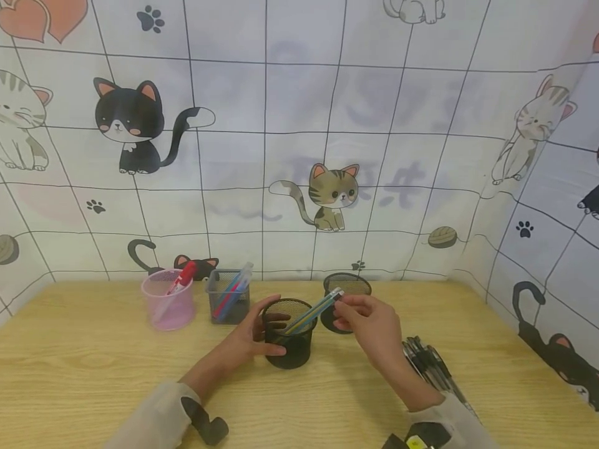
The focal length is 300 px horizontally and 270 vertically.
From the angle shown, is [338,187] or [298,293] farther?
[298,293]

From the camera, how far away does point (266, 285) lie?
71.7 centimetres

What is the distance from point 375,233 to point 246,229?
0.294m

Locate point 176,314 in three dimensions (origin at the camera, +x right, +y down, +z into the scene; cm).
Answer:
(-23.9, 19.5, 56.4)

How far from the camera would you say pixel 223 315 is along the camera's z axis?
1.867ft

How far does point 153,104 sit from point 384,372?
552 mm

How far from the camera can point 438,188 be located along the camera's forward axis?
25.15 inches

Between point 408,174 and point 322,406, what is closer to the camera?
point 322,406

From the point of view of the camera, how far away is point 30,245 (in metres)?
0.580

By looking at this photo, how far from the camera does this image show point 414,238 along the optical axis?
69.6 centimetres

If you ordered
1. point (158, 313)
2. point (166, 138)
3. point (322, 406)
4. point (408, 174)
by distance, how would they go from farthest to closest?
point (408, 174) → point (158, 313) → point (166, 138) → point (322, 406)

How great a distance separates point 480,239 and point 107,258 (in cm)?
81.8

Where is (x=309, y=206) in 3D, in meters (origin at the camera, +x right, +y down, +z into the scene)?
(0.020, -0.042, 0.632)

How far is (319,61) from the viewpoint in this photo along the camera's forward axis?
47.9cm

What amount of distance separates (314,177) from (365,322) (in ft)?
1.059

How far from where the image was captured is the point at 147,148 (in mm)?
502

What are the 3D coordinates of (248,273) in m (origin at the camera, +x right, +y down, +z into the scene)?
(-0.096, 0.101, 0.548)

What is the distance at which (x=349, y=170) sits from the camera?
0.597 m

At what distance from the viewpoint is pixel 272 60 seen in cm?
47.3

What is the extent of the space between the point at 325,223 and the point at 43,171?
538mm

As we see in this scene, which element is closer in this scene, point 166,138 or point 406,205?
point 166,138

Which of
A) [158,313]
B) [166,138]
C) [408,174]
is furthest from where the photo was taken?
[408,174]

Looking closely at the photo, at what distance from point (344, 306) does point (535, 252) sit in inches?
14.02
